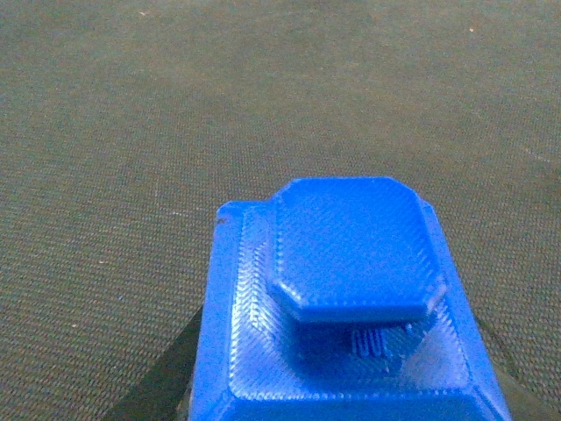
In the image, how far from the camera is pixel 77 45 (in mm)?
283

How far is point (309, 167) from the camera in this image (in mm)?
187

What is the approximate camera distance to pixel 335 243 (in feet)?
0.19

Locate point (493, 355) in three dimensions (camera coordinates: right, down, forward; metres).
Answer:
(0.071, 0.048, 0.123)

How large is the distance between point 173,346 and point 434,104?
21.7 cm

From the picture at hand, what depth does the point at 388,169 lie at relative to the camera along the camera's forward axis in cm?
18.6

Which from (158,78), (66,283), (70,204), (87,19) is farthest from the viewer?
(87,19)

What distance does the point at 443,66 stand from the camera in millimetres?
260

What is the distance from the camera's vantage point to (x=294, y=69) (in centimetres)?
25.7

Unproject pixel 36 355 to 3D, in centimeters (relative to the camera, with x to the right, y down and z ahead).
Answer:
(-9.0, 4.9, 12.6)

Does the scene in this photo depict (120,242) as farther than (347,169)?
No

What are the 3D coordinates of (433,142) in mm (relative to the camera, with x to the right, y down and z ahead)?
(82, -43, 201)

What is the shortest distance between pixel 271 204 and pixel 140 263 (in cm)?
10.7

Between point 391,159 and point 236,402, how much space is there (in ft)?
0.54

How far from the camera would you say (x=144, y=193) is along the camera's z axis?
0.577 feet

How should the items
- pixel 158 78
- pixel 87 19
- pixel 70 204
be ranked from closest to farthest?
pixel 70 204 → pixel 158 78 → pixel 87 19

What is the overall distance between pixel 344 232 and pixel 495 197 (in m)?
0.14

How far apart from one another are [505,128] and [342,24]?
172mm

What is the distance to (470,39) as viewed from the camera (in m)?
0.29

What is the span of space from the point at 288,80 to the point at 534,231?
174 millimetres

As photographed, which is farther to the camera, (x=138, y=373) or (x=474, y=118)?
(x=474, y=118)

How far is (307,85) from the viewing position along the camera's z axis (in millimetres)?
243

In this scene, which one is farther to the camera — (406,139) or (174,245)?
(406,139)
